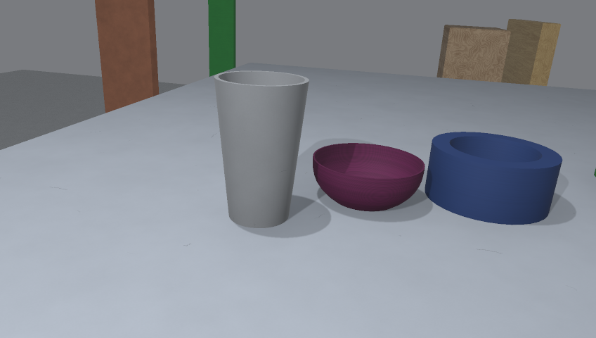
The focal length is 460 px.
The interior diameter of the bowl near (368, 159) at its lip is 9.2 centimeters.
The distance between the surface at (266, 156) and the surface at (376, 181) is 9.0 centimeters.
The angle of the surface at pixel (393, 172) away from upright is 31 degrees.
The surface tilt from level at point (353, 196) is 68 degrees.
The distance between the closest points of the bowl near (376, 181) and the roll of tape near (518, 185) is 1.2 centimeters.
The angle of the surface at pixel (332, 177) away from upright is 4 degrees.
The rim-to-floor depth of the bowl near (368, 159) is 3.4 centimeters.
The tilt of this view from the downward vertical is 70 degrees.
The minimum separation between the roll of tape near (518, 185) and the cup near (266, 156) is 12.7 centimeters.
